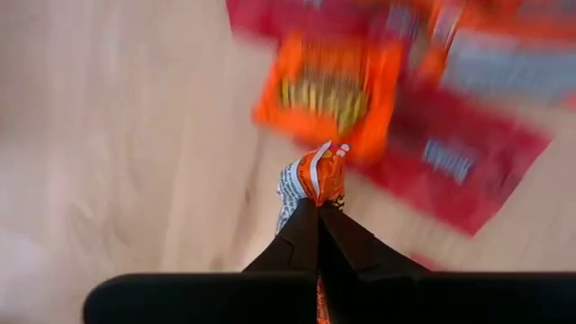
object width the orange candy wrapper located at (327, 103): 6 centimeters.
